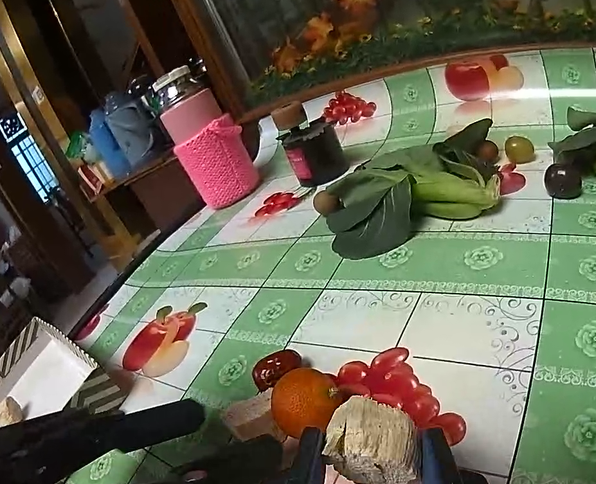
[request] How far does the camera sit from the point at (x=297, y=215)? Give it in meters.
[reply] ~0.382 meters.
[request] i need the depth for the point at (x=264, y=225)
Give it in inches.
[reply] ~15.5 inches.
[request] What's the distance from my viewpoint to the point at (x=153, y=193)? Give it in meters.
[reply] ~1.664 meters.
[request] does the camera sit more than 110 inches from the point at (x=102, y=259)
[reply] Yes.
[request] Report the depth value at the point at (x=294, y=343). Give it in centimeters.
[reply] ~22.6 centimeters.
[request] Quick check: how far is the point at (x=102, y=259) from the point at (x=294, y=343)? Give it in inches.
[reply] ~161.3 inches.
